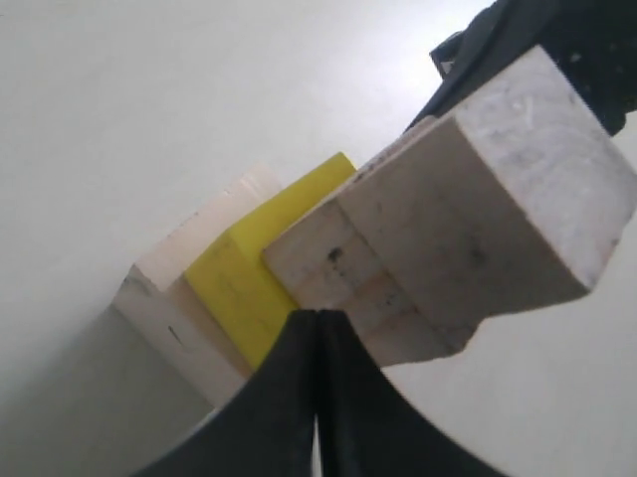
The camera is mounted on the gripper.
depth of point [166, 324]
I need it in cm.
Roughly 22.2 cm from the viewpoint.
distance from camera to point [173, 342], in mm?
The depth is 234 mm.
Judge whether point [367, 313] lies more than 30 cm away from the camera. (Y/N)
N
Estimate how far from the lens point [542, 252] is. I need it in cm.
Close to 8.8 cm.
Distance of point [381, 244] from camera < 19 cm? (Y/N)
Y
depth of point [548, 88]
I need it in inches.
4.0 in.
